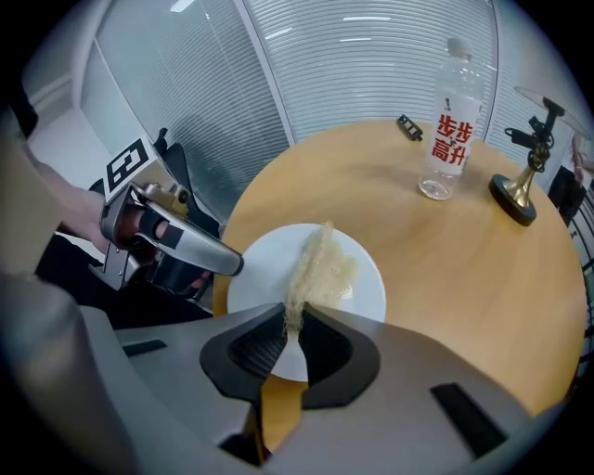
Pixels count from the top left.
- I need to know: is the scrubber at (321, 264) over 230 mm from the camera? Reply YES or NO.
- NO
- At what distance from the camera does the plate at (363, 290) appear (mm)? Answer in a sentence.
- The depth is 127 mm.
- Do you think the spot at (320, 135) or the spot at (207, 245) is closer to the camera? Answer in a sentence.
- The spot at (207, 245) sits closer.
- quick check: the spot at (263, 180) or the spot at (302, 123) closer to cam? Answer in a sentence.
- The spot at (263, 180) is nearer the lens.
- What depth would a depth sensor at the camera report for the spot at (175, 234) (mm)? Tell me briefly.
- Approximately 99 mm.
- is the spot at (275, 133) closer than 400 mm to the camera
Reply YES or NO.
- NO
